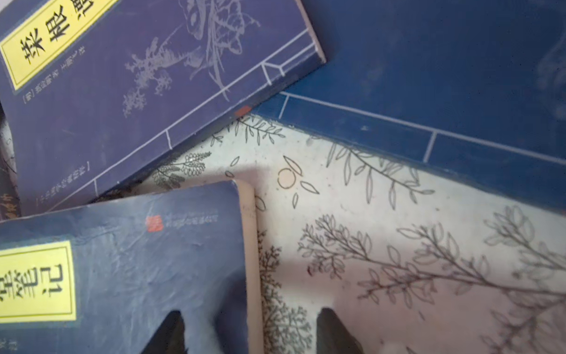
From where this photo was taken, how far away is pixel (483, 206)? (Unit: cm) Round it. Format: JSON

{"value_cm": 9}

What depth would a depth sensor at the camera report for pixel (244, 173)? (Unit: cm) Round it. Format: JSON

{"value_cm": 13}

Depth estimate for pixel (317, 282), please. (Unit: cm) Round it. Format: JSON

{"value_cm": 11}

